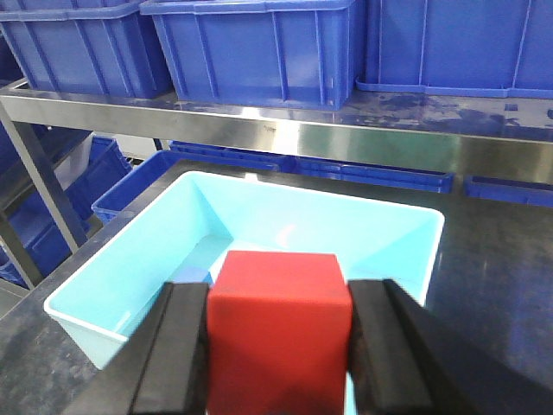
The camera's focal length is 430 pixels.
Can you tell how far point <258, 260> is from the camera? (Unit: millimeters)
118
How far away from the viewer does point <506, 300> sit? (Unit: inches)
17.5
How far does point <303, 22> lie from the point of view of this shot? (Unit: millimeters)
612
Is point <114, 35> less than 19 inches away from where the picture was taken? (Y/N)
N.
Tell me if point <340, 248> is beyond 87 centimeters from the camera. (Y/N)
N.
